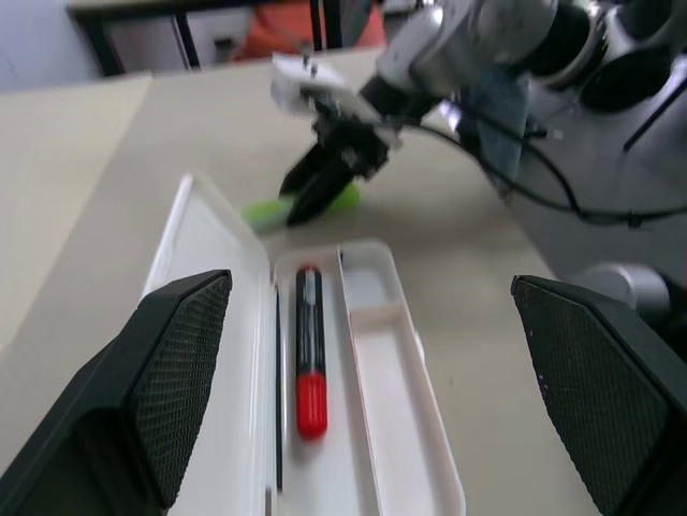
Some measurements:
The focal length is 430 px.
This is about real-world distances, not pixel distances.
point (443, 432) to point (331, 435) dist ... 6.2 centimeters.
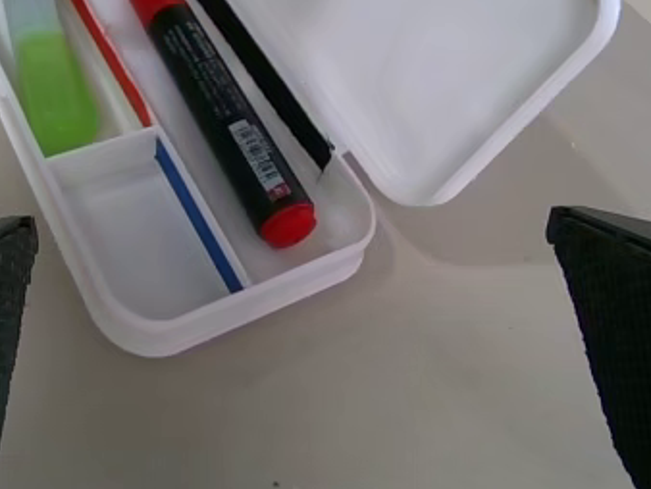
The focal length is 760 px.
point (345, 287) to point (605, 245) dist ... 15.3 centimeters.
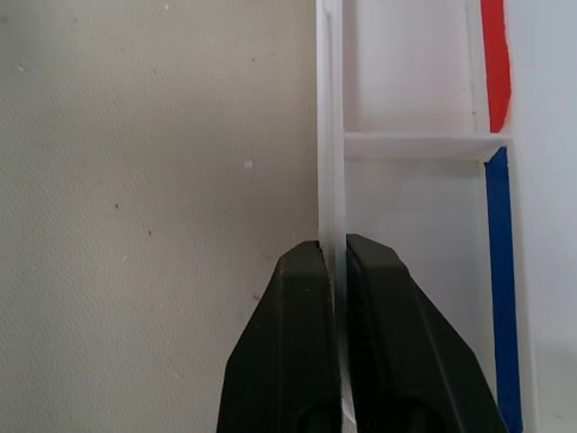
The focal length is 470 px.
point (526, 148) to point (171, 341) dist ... 9.7 centimeters.
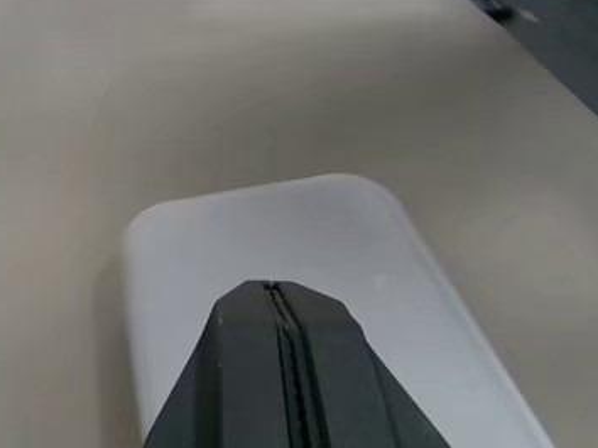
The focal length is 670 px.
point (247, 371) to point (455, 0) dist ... 36.6 centimeters.
